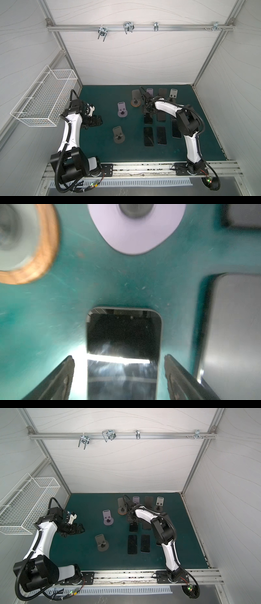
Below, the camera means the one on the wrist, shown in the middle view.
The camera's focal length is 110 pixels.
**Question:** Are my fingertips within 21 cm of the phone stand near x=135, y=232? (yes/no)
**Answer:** yes

